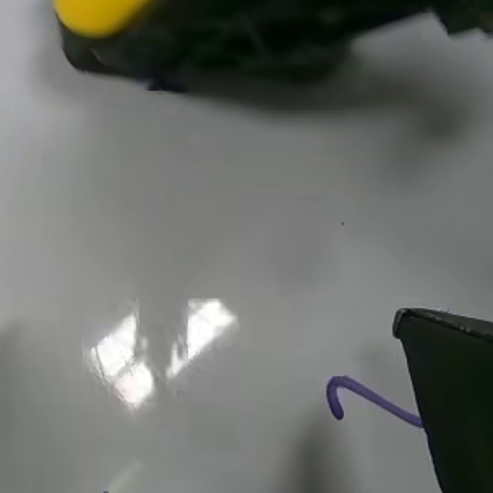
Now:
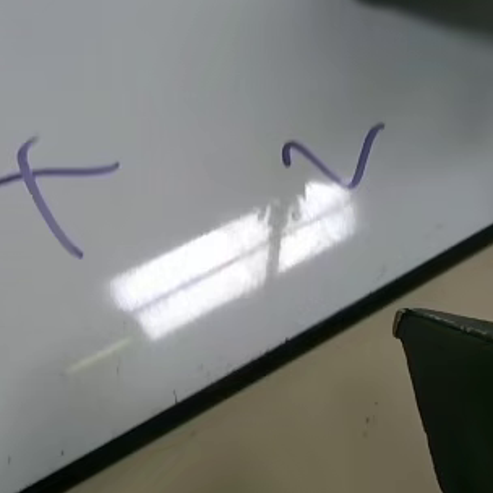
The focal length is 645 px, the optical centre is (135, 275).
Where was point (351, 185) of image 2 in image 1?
hidden
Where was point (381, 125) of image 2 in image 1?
hidden
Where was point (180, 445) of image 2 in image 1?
out of view
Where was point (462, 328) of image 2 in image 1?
on the gripper
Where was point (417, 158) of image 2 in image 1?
out of view
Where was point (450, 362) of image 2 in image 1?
on the gripper
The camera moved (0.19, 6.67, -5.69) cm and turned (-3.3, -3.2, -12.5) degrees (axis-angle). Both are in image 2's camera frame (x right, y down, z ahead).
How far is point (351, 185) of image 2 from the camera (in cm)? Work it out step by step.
Same point in image 1: hidden, so can't triangulate
Depth by eye ≈ 19.0 cm
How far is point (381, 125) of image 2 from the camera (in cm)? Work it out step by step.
Same point in image 1: hidden, so can't triangulate
Depth by eye ≈ 19.9 cm
